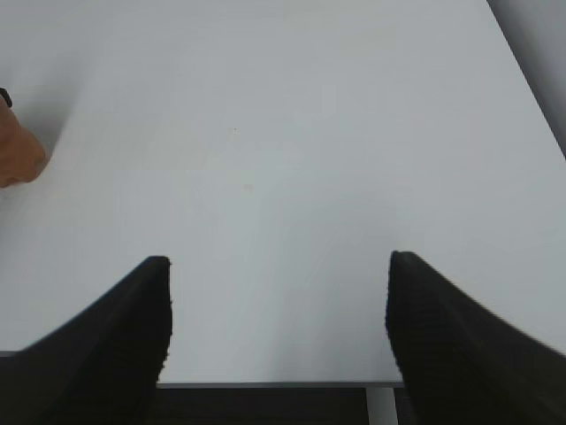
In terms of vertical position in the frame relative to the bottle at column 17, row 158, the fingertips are further down.
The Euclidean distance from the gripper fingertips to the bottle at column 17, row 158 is 373 mm.
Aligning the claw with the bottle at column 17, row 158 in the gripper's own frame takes 234 mm left and 60 mm down.
